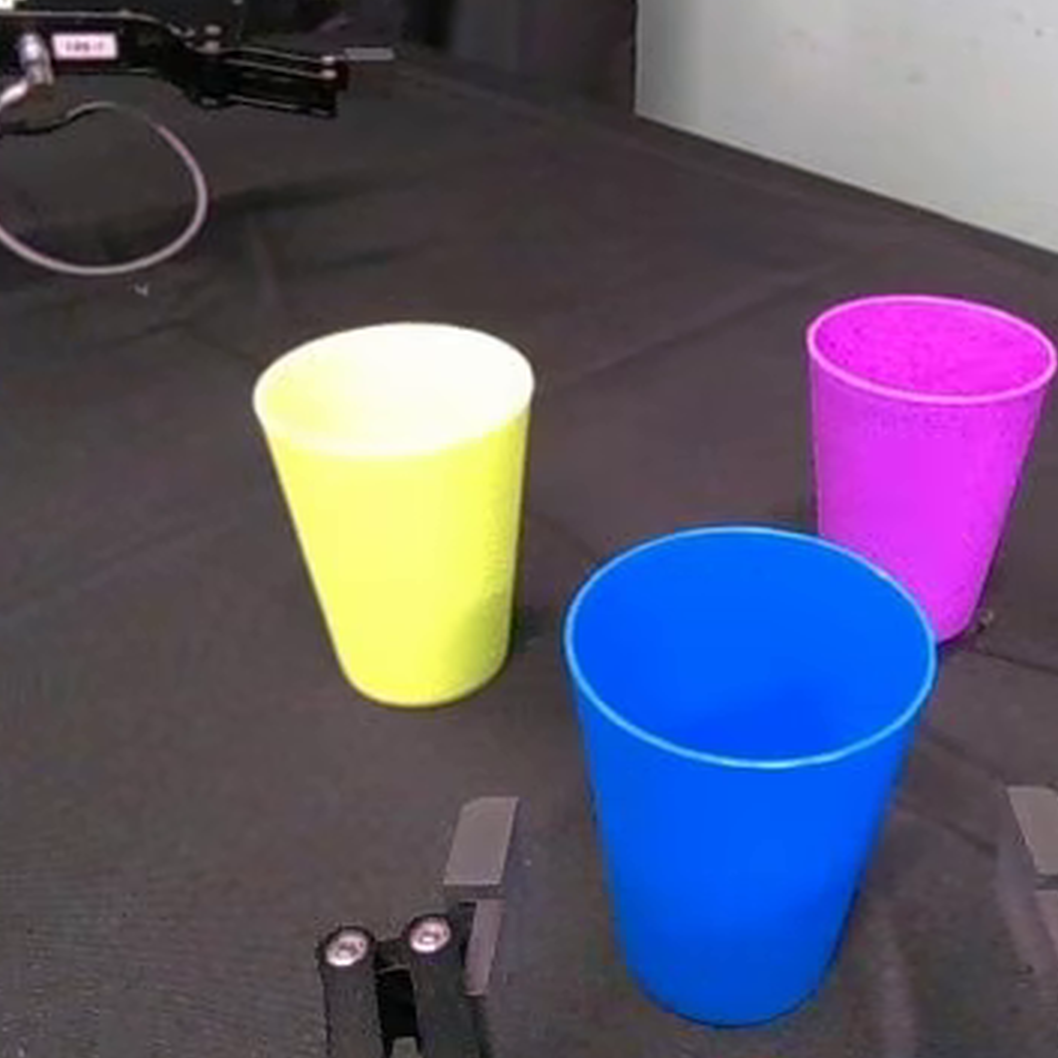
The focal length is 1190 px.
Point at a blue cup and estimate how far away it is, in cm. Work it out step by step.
Pixel: (747, 723)
Opposite edges: (728, 528), (813, 994)
Size in pixels = sqrt((813 - 728)**2 + (994 - 528)**2) = 474 px
Actual size ~ 9.3 cm
Depth = focal length * actual size / size in pixels = 1190 * 9.3 / 474 = 23.3 cm
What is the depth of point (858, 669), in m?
0.227
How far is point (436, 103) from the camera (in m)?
0.770
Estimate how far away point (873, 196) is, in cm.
64.0
